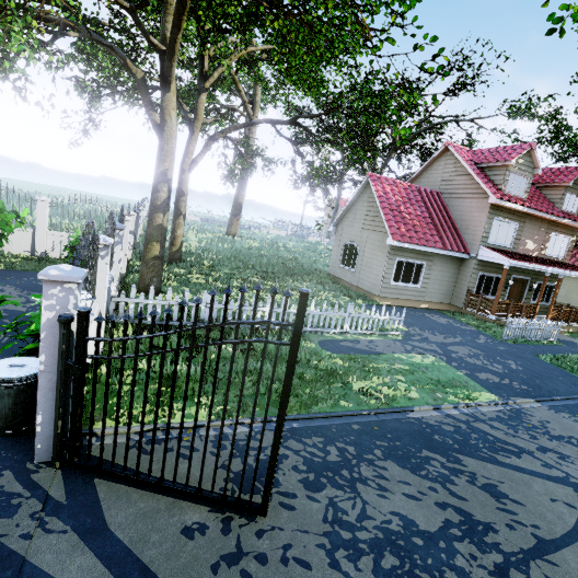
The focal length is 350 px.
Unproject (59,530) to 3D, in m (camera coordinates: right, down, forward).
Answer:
(-2.45, 2.60, 3.95)

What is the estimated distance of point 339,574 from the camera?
3.85m

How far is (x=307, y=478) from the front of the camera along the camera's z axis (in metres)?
5.21

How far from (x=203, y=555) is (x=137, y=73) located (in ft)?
41.1

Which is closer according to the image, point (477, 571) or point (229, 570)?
point (229, 570)

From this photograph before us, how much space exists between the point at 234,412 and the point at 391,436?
303 cm

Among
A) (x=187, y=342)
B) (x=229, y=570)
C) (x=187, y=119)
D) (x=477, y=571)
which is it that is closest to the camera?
(x=229, y=570)

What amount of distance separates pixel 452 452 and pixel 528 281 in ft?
59.3

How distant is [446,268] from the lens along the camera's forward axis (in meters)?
18.8

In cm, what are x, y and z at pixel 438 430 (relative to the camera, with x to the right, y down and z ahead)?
(312, 295, 710)

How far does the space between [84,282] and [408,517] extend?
6.13m

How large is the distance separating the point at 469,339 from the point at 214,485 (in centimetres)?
1285

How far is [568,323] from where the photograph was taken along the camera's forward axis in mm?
19567

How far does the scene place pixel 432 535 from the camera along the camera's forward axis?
4.51 meters

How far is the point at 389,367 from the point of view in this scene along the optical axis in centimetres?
990

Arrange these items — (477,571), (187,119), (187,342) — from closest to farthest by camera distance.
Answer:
(477,571) < (187,342) < (187,119)

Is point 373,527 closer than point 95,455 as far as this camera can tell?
Yes

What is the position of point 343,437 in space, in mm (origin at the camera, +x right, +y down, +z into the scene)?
(1012, 2721, 6381)

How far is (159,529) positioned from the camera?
13.5 ft

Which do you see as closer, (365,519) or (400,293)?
(365,519)

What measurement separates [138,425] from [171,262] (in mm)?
11988

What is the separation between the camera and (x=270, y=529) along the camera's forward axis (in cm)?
430

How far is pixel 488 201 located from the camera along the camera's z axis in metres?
17.4
